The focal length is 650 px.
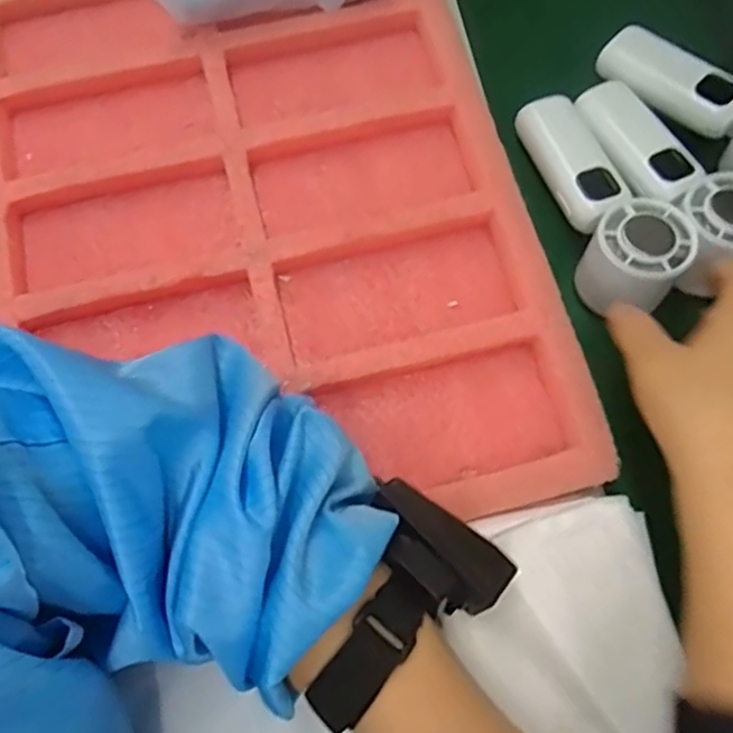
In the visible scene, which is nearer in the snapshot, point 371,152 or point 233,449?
point 233,449

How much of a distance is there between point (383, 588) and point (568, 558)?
0.100m

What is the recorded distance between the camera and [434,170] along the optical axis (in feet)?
1.348

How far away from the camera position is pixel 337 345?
39.1 centimetres

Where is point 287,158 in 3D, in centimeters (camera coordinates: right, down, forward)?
(-5.3, -13.9, 42.4)

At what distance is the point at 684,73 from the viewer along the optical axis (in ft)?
1.422

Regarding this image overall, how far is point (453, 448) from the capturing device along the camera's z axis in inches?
14.80

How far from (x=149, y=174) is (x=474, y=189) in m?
0.207

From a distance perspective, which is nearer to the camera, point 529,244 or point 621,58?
point 529,244

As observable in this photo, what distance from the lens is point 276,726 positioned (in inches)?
14.13

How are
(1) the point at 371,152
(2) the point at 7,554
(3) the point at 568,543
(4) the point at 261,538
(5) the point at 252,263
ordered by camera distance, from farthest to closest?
(1) the point at 371,152 > (5) the point at 252,263 > (3) the point at 568,543 > (4) the point at 261,538 > (2) the point at 7,554

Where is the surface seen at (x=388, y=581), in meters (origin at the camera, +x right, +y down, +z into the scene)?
(0.009, 0.096, 0.297)

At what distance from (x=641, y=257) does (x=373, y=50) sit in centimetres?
22.9

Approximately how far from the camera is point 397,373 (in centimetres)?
38.4

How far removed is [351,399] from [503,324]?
98 millimetres

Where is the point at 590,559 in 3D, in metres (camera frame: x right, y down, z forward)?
(0.109, 0.095, 0.333)

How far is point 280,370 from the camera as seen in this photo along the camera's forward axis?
0.366m

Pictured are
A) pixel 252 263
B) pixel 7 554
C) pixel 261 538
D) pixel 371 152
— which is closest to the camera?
pixel 7 554

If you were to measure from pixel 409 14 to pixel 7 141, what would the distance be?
289 mm

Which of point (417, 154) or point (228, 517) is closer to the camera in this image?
point (228, 517)

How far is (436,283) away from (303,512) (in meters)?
0.182

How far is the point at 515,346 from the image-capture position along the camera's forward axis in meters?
0.389

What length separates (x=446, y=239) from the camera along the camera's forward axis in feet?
1.334
